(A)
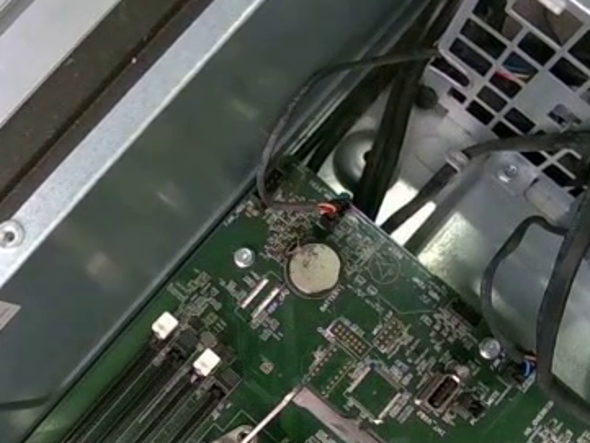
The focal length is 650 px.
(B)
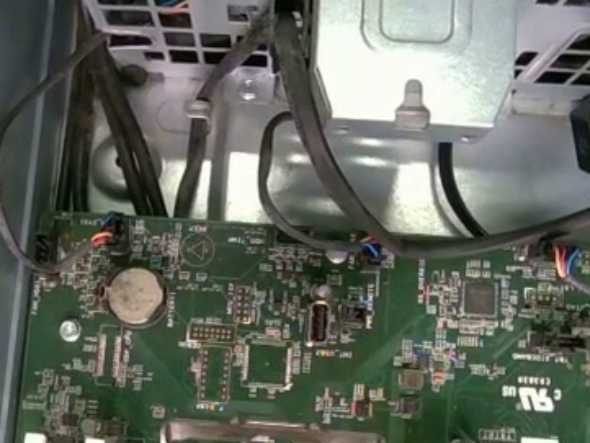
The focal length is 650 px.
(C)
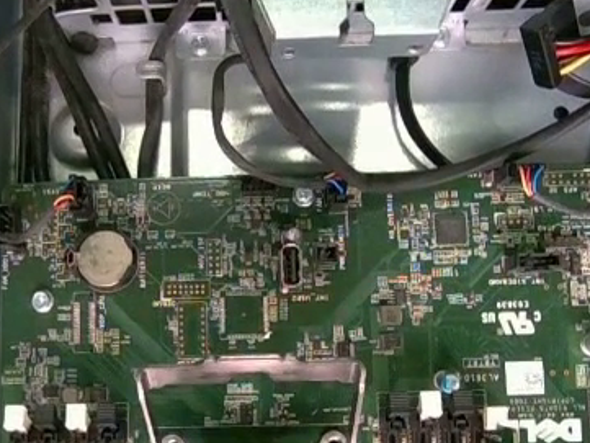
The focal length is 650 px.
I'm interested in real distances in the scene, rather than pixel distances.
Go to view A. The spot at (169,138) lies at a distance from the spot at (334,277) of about 13 centimetres.
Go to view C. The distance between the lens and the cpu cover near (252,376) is 22 centimetres.
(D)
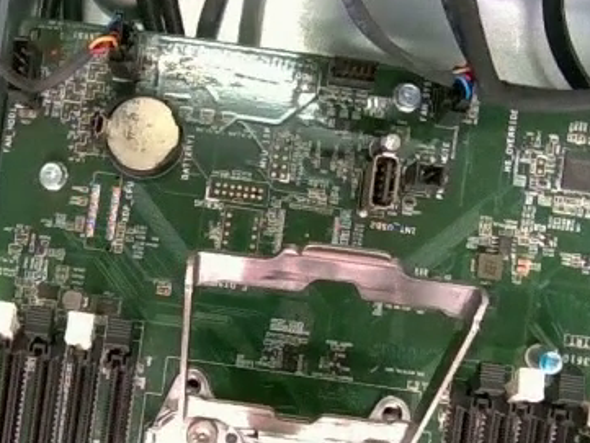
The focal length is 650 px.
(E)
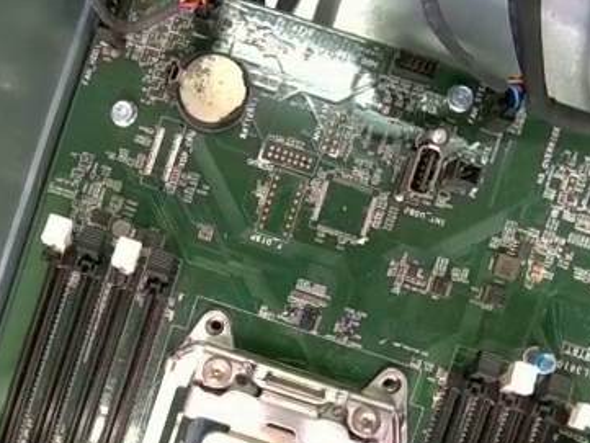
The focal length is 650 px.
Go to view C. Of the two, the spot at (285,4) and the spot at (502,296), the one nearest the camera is the spot at (285,4).
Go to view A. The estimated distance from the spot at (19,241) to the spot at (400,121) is 20 centimetres.
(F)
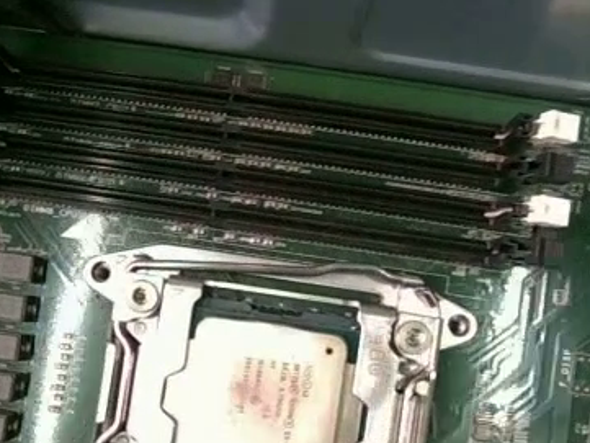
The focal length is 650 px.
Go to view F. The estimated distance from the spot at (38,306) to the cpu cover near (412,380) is 10 centimetres.
